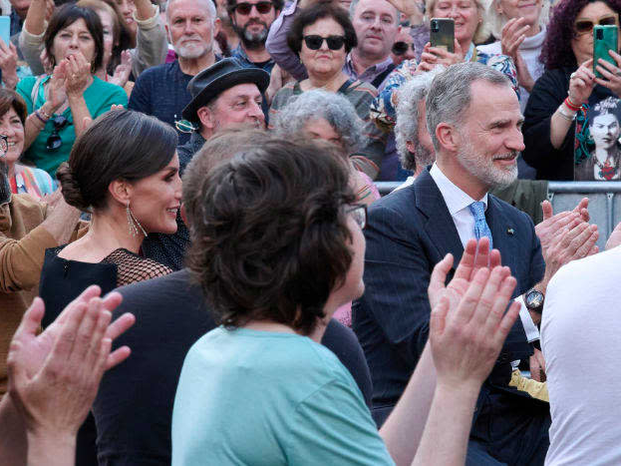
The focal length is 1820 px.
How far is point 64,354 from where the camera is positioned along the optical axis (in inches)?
144

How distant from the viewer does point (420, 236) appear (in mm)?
7145

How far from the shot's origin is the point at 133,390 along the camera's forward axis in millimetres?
4865

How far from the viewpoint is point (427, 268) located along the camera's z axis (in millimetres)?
7160

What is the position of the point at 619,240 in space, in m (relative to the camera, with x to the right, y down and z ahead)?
(1.36, 0.04, 8.04)

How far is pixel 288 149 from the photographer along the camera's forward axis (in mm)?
3843

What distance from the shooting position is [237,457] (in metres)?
3.61

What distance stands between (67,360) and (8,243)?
4.84 metres

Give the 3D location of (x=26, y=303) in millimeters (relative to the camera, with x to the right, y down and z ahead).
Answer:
(-1333, 332, 8562)

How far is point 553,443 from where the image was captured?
17.2ft

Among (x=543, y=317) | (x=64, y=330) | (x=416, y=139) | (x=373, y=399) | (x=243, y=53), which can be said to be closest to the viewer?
(x=64, y=330)

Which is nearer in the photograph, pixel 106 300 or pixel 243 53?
pixel 106 300

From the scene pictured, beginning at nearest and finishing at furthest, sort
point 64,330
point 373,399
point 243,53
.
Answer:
point 64,330 → point 373,399 → point 243,53

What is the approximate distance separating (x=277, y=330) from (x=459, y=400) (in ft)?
1.79

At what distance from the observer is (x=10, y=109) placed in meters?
11.3

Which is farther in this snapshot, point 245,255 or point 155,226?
point 155,226

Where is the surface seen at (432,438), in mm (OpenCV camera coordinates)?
(272, 459, 4081)

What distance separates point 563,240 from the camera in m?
6.94

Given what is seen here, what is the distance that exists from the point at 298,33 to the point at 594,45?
2331mm

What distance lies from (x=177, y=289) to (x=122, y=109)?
266 centimetres

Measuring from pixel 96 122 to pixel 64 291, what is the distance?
0.80 meters

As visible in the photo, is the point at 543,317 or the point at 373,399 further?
the point at 373,399

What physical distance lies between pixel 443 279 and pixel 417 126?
4681mm
